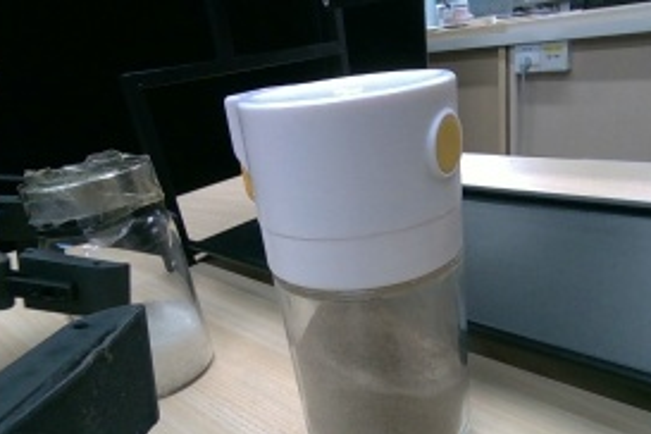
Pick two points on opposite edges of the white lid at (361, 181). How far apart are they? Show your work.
Physical size: about 5.8 cm
Edge pixels: (254, 195), (460, 170)
Size in pixels = sqrt((460 - 254)^2 + (195 - 170)^2) = 208 px
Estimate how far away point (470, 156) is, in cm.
61.3
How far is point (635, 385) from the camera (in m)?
0.204
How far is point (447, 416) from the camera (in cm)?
17.8
